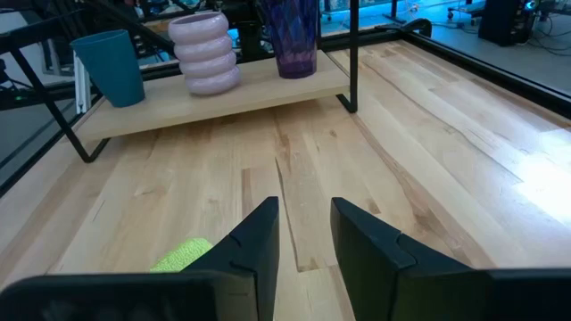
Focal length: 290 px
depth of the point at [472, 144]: 13.3in
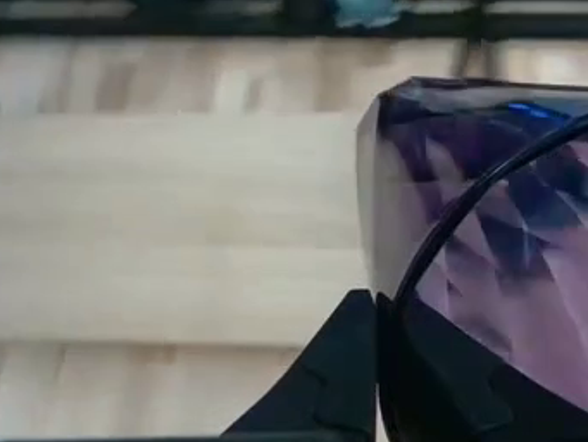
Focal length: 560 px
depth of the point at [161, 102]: 21.4in
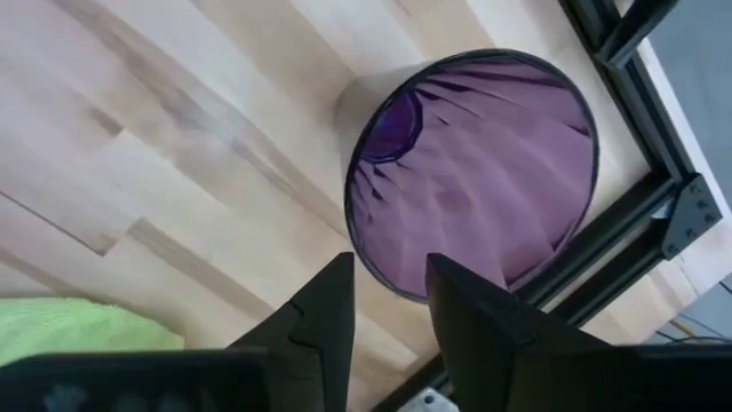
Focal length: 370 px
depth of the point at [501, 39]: 10.3in
